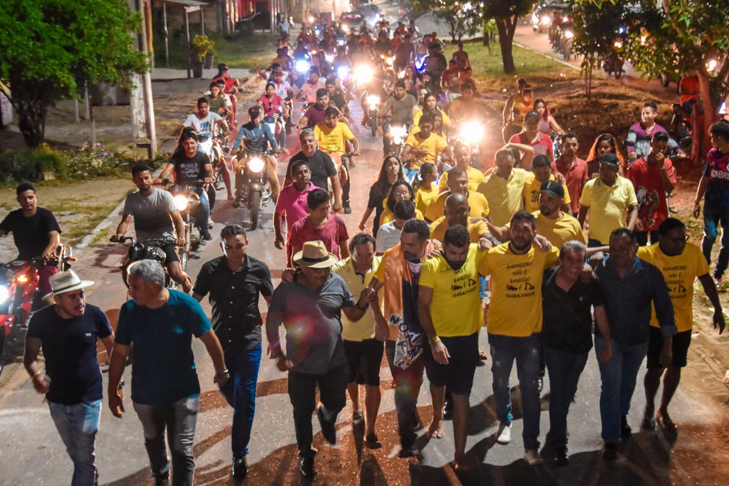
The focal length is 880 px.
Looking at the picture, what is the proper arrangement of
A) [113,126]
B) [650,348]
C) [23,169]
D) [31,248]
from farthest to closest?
[113,126] → [23,169] → [31,248] → [650,348]

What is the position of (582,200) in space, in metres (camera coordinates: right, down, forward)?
(2.17, -0.42, 8.80)

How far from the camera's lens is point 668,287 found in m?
6.46

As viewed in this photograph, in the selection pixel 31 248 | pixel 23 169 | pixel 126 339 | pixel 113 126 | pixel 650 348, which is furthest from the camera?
pixel 113 126

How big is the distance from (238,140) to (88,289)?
3951 millimetres

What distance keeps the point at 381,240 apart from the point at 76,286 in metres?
2.81

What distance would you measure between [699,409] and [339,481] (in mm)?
3168

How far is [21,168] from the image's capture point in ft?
55.9

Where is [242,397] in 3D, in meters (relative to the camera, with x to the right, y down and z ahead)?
(-0.86, 1.08, 6.20)

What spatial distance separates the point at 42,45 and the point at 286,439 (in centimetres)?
1201

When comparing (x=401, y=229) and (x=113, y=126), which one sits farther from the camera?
(x=113, y=126)

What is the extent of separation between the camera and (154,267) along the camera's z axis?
5.49m

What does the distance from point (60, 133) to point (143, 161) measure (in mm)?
3986

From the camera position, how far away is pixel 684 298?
6.54m

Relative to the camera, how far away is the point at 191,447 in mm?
5672

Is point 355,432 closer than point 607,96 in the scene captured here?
Yes

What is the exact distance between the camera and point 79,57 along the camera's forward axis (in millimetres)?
16600

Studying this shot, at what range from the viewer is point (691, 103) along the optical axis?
16.8 meters

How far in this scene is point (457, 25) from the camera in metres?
51.4

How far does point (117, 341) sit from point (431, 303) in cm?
210

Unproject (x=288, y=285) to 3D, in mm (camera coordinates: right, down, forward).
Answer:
(-529, 292, 6113)

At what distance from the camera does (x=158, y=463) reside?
19.2 ft

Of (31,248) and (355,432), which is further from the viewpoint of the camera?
(31,248)
